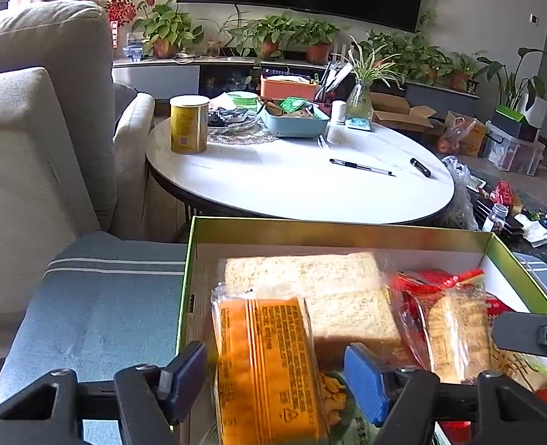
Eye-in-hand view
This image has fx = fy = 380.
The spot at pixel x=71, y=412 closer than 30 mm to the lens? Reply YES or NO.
NO
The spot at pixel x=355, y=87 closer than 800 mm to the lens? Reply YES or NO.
NO
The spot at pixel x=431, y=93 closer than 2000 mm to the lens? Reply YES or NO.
NO
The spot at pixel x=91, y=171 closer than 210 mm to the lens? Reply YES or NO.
NO
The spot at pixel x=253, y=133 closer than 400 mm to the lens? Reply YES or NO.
NO
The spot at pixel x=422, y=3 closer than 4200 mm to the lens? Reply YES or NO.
YES
